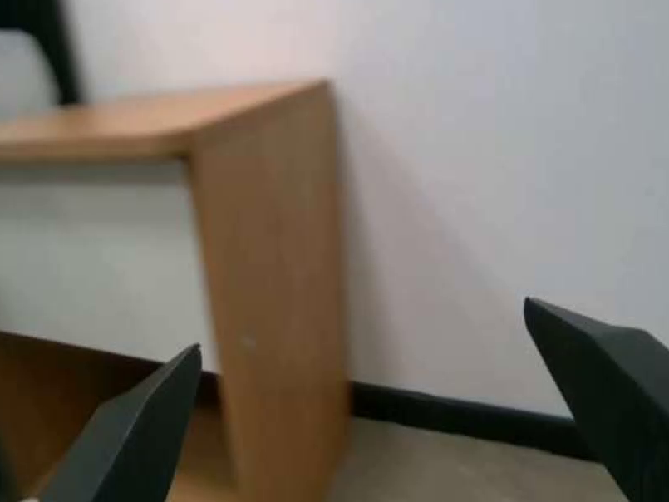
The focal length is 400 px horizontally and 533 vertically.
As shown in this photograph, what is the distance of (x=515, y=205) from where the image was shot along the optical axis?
0.555 m

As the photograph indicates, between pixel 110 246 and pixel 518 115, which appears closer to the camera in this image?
pixel 110 246

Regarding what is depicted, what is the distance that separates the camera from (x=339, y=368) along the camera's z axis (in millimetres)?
659

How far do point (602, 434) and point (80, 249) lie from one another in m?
0.407

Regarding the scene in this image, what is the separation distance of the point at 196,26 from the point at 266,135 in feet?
1.057

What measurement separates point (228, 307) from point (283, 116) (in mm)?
178

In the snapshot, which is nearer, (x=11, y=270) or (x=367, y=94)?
(x=11, y=270)

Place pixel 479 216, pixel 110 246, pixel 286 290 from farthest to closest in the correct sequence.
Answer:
pixel 479 216 → pixel 286 290 → pixel 110 246

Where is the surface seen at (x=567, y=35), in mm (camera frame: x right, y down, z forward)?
(278, -193, 482)

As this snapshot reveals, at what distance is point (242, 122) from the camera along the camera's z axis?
1.214 feet

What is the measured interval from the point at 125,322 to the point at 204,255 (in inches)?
4.59

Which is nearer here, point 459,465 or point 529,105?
point 529,105

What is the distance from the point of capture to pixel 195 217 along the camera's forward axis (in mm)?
322

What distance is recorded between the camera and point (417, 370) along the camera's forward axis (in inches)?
26.87

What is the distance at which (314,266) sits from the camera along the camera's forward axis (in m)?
0.545

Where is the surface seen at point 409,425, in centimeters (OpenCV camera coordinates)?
(13.4, 23.6, 71.3)

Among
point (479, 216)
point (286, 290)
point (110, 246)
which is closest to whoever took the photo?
point (110, 246)

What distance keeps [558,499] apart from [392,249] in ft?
1.216

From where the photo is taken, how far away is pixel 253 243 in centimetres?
39.4

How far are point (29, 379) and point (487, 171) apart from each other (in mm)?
672

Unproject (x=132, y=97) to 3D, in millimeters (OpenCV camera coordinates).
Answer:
(-355, -202, 710)

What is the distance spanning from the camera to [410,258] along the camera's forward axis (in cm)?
62.8

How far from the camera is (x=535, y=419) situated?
0.628 meters
